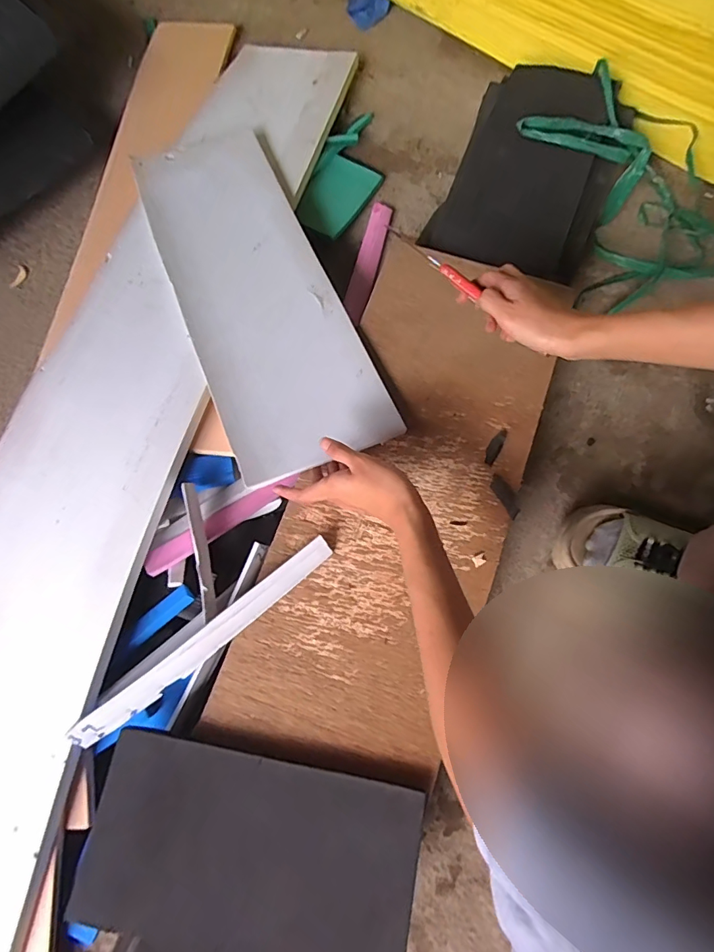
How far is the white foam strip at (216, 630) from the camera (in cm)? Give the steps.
Opposite edges: (74, 744), (329, 548)
Actual span ≈ 31.0 cm
Span in the image = √((329 - 74)² + (744 - 548)²) = 322 px
Focal length ≈ 470 px
Distance = focal length · actual span / span in the image = 470 · 31.0 / 322 = 45.2 cm
